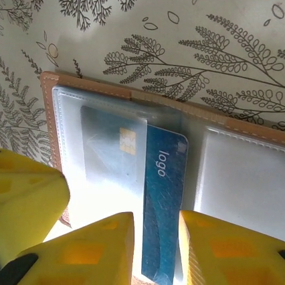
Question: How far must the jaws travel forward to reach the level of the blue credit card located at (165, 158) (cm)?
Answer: 1.8 centimetres

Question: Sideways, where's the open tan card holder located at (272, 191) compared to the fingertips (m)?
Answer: right: 0.039 metres

